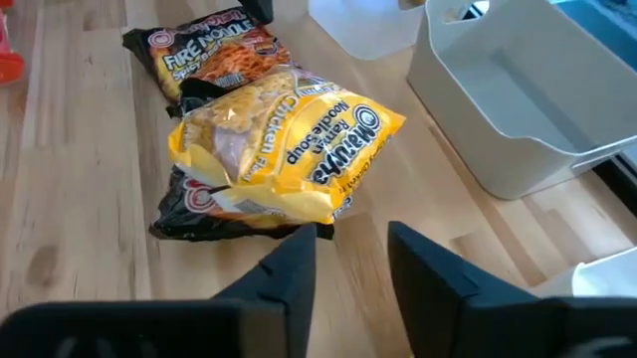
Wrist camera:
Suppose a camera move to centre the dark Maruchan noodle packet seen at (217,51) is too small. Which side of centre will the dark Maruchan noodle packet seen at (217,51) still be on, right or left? Left.
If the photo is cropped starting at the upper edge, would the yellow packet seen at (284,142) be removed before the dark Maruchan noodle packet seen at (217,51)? No.
